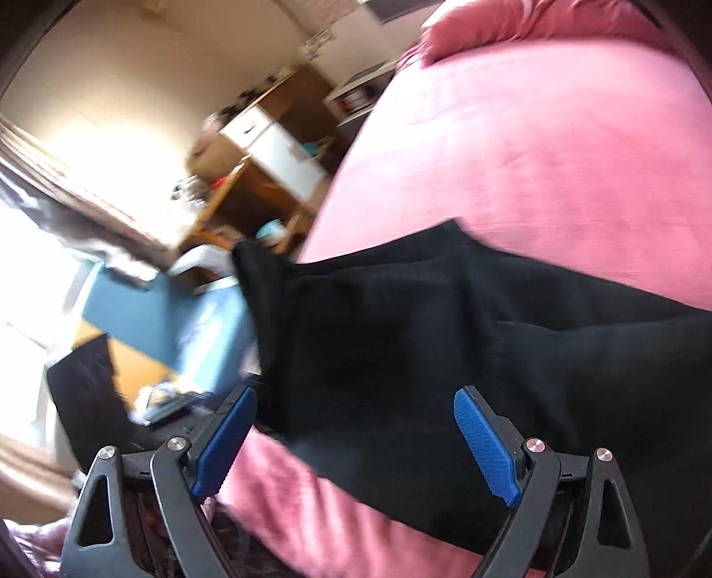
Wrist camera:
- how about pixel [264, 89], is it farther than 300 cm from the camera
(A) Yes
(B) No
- B
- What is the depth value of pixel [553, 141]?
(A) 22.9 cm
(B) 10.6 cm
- A
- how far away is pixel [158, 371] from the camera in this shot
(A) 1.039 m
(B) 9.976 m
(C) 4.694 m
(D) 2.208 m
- A
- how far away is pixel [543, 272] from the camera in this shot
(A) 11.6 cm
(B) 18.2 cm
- B
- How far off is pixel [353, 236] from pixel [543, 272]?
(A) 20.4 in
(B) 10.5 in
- B
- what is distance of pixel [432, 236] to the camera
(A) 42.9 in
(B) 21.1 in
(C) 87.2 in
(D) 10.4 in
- D
